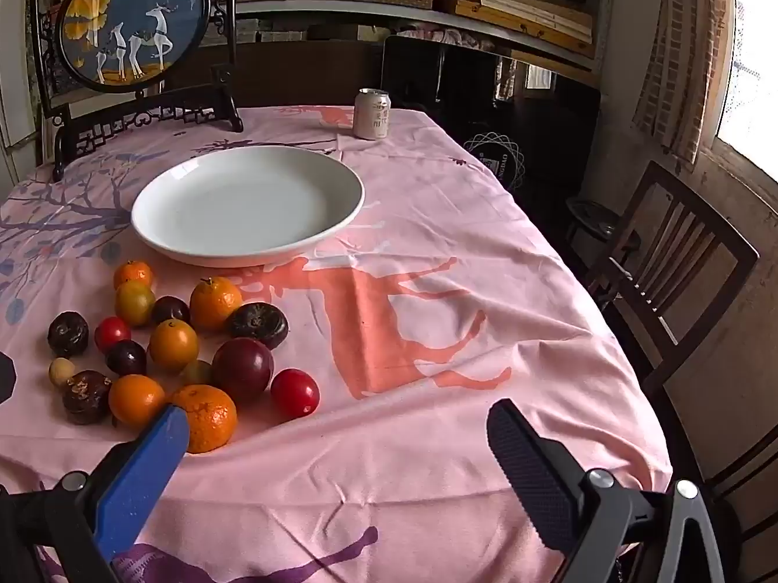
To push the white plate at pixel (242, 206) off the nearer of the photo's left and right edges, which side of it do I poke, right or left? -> Right
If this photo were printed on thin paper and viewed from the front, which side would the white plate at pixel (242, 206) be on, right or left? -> Left
